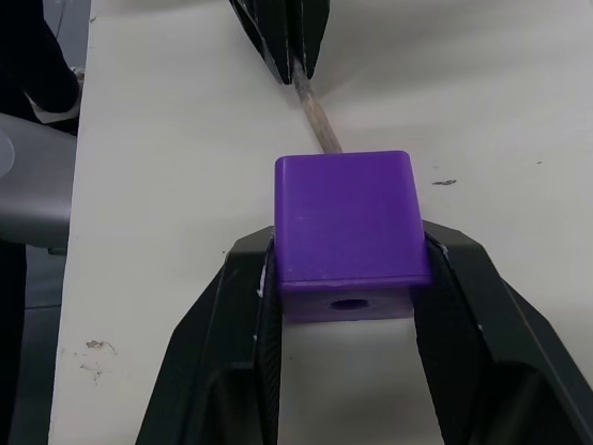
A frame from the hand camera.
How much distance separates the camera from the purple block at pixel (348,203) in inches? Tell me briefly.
About 3.3 inches from the camera.
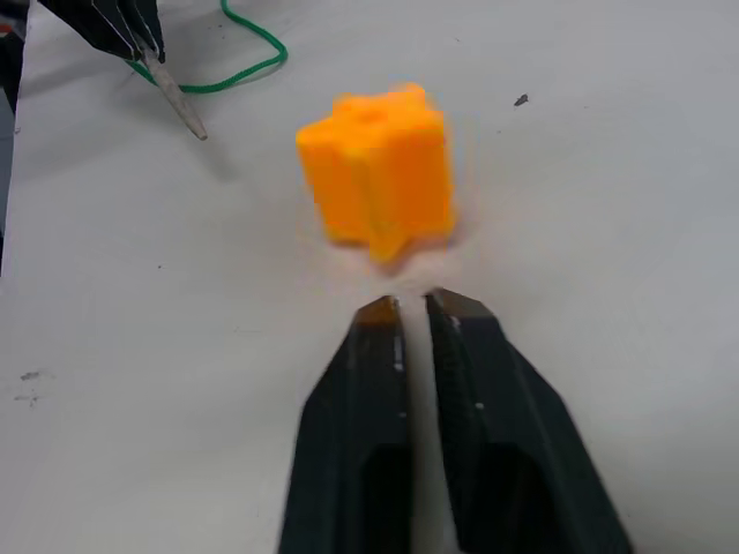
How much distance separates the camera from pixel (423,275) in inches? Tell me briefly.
About 4.3 inches from the camera.
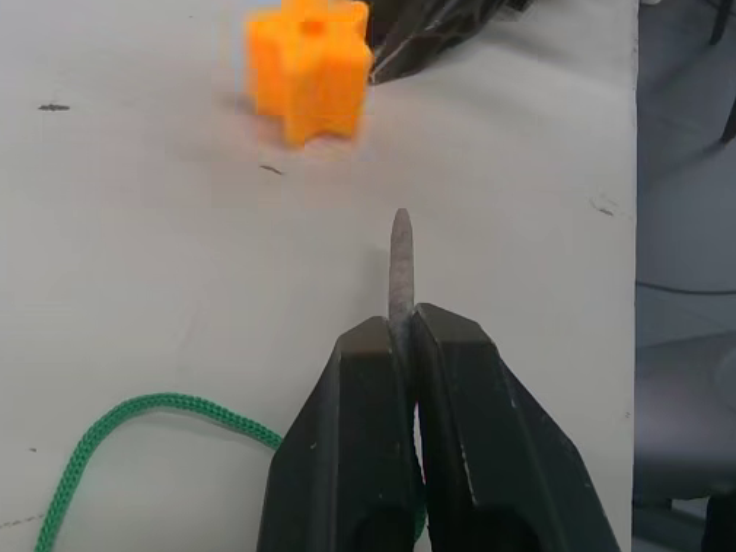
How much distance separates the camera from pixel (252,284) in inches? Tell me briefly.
About 5.4 inches from the camera.
